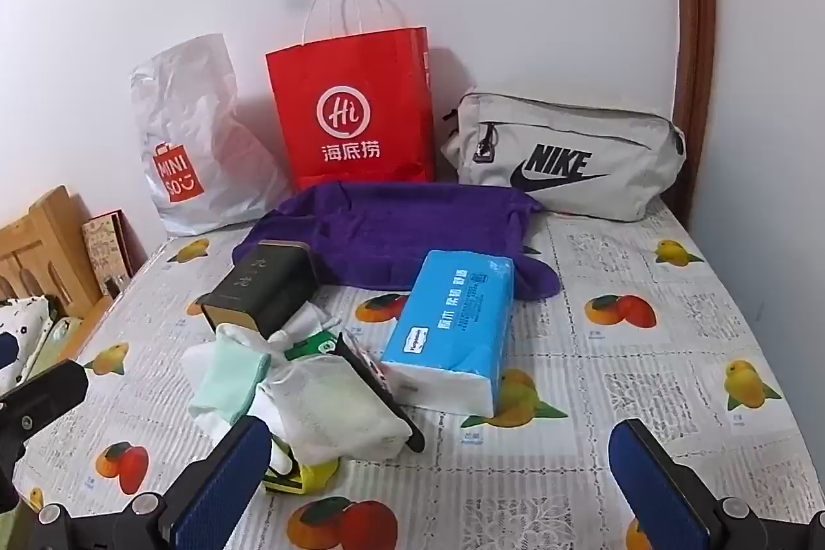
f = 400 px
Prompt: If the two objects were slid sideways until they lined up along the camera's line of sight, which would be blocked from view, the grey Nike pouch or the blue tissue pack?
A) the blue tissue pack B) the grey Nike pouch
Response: B

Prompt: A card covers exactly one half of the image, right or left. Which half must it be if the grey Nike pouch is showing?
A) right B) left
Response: B

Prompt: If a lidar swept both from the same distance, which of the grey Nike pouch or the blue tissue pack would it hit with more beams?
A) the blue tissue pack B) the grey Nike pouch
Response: B

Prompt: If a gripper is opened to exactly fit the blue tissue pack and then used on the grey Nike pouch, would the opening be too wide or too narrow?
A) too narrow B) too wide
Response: A

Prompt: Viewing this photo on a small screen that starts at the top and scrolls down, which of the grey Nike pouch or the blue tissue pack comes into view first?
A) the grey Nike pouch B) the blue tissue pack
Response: A

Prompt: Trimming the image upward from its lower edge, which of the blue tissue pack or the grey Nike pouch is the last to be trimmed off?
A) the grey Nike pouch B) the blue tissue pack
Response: A

